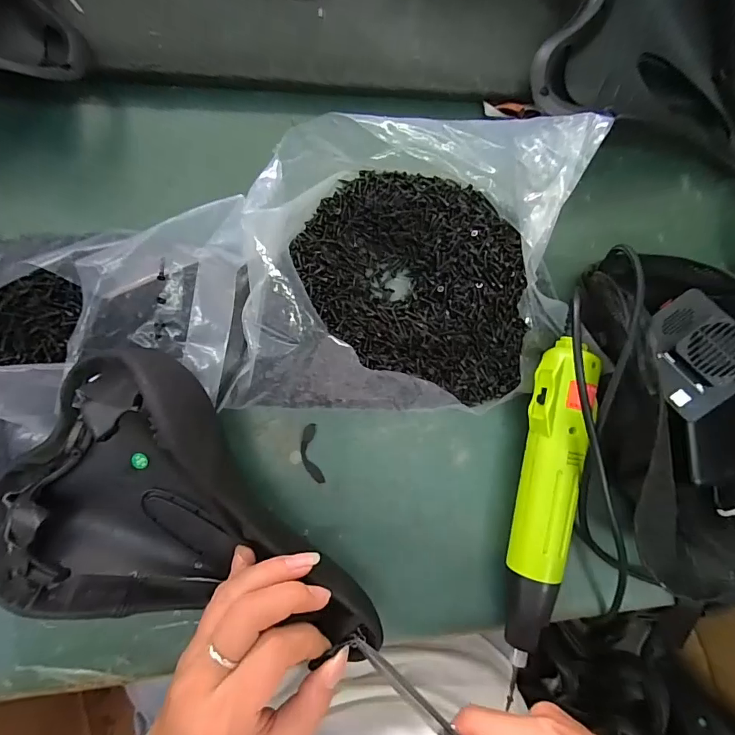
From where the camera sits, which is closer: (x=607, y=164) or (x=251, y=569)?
(x=251, y=569)

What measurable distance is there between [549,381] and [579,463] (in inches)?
2.44

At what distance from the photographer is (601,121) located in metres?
0.305

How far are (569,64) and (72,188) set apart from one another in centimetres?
40.1

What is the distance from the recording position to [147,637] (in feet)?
1.006

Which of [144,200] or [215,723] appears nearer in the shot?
[215,723]

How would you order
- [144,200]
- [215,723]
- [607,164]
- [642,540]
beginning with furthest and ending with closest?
[607,164] → [144,200] → [642,540] → [215,723]

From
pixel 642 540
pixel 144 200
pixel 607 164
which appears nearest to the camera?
pixel 642 540

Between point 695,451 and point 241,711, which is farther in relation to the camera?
point 695,451

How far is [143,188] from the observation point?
0.332 meters

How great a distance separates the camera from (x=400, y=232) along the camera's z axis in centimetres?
33.8

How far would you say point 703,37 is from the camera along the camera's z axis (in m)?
0.335

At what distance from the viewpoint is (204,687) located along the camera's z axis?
0.224 meters

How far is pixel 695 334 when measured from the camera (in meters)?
0.312

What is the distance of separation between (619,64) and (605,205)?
108 millimetres

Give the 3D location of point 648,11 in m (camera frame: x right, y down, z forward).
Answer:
(0.217, -0.275, 0.331)

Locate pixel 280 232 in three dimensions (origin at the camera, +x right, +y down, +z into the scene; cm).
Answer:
(-5.4, -8.5, 26.9)

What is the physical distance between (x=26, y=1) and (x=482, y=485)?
0.479 meters

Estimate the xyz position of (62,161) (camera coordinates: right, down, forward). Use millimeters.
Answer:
(-235, -158, 330)

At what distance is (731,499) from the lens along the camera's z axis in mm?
357

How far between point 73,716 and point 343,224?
54.3 centimetres

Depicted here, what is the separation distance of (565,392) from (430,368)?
0.099 metres

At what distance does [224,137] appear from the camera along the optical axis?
1.144 ft
